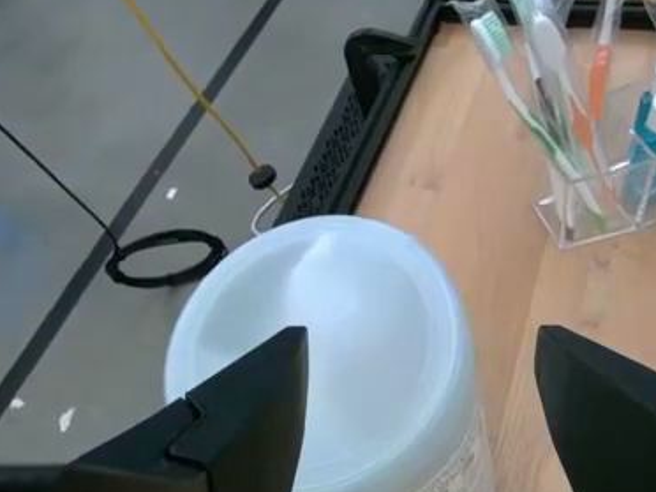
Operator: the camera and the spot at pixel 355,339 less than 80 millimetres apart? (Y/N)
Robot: N.
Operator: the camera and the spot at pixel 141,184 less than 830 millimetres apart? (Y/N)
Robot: N.
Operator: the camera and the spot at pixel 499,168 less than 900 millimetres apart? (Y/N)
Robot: Y.
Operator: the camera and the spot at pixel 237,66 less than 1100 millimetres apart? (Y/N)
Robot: N.
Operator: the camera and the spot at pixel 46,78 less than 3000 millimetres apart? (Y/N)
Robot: Y.
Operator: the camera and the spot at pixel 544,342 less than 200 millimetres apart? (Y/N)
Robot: Y.
